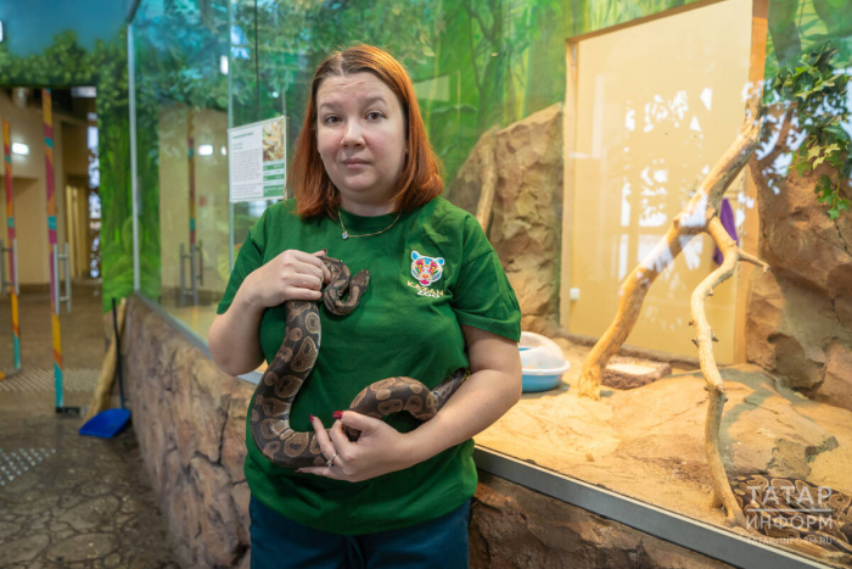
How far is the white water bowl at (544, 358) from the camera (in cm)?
240.4
